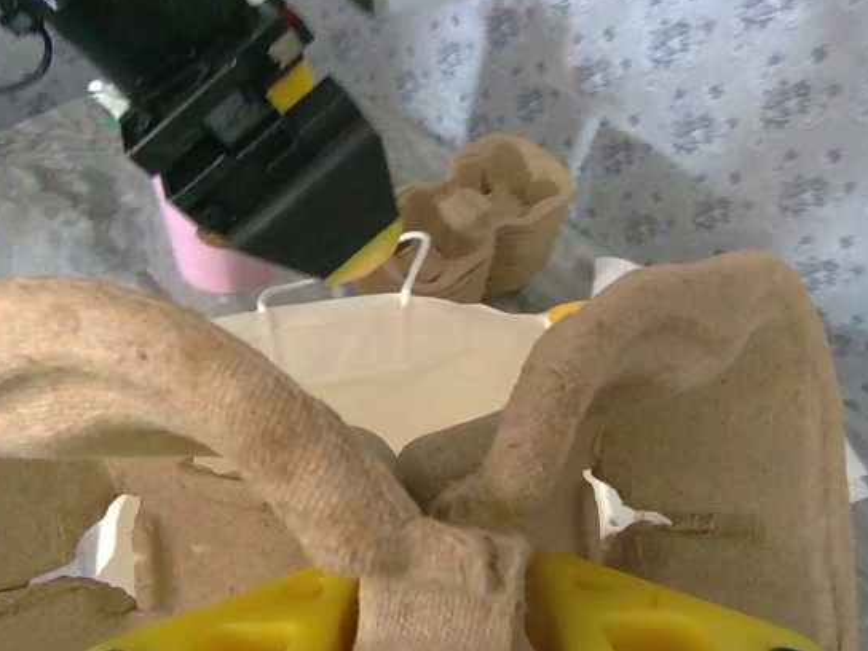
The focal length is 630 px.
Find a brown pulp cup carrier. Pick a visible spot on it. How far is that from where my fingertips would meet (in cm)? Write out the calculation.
Where the fingertips would meet: at (449, 584), depth ~ 9.3 cm
Brown pulp cup carrier: at (492, 219), depth ~ 53.9 cm
Ahead = object depth - fingertip depth = 53.9 - 9.3 = 44.6 cm
Right of the fingertips ~ 4.2 cm
Down from the fingertips ~ -14.7 cm
Straight-line distance = sqrt(ahead**2 + right**2 + down**2) = sqrt(44.6**2 + 4.2**2 + (-14.7)**2) = 47.1 cm
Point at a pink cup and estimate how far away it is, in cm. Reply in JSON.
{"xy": [222, 272], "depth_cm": 59.5}
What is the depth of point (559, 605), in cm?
7.3
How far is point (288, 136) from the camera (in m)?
0.190
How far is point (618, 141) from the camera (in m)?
0.659
